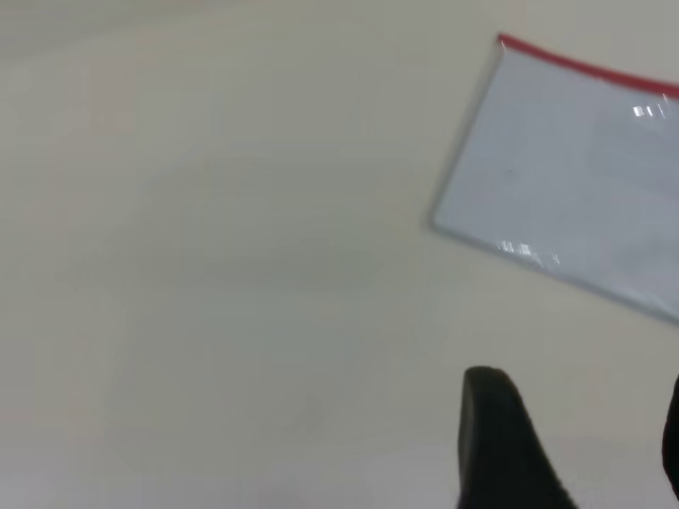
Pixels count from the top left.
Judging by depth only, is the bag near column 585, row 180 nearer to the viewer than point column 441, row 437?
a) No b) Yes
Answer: a
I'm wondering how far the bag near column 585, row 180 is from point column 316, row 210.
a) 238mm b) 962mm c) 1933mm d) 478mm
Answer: a
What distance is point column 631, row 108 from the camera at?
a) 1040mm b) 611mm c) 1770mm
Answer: b
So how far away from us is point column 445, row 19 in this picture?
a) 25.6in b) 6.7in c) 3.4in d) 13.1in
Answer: a
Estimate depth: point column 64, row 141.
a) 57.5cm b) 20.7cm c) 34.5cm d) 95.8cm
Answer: a
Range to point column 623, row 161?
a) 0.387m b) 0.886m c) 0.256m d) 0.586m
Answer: d
